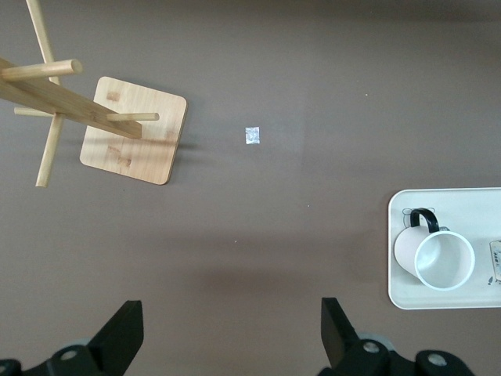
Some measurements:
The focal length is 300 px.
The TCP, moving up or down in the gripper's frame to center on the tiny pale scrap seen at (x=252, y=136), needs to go 13 cm up.
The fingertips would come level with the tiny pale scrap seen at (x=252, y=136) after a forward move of 39 cm.
